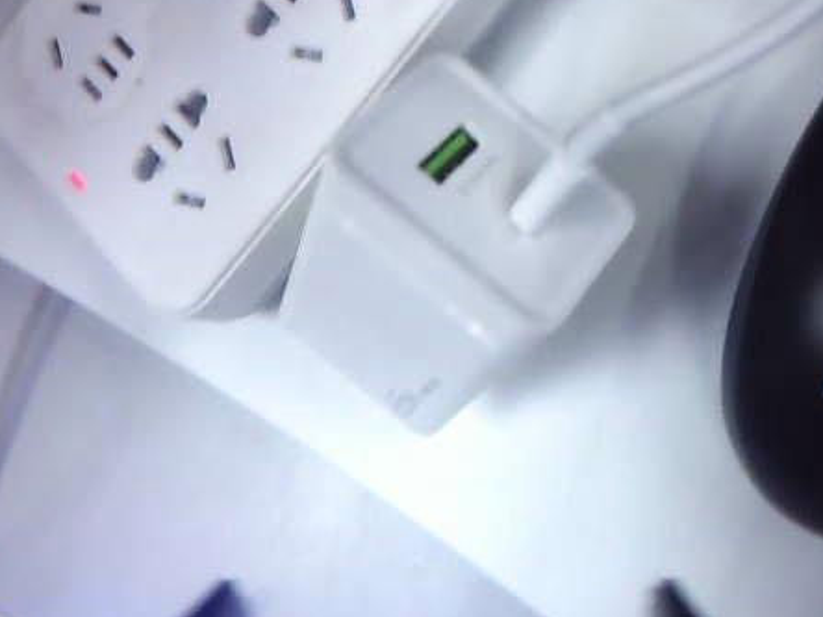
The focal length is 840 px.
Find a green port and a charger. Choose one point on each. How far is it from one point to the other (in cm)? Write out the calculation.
Green port: pixel (456, 145), depth ~ 13.6 cm
Charger: pixel (419, 289), depth ~ 13.1 cm
Offset across the image ~ 2.4 cm
Depth offset = 13.6 - 13.1 = 0.5 cm
Distance = sqrt(offset across the image**2 + depth offset**2) = sqrt(2.4**2 + 0.5**2) = 2.5 cm
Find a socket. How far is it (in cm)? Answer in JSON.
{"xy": [173, 95], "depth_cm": 19.5}
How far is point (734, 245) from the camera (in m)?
0.186
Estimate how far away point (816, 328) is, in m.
0.145
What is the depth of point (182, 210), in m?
0.193
